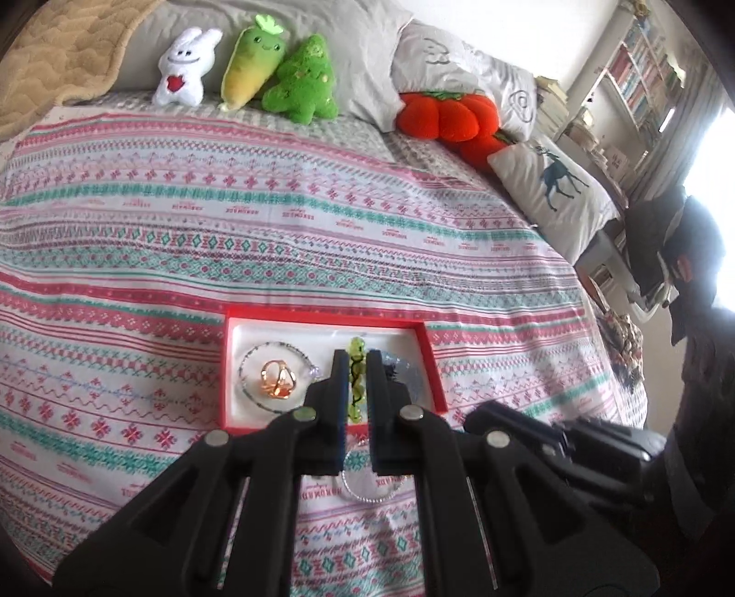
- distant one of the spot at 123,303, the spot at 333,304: the spot at 333,304
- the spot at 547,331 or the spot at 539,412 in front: the spot at 539,412
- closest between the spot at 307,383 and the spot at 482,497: the spot at 482,497
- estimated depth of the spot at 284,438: 67 mm
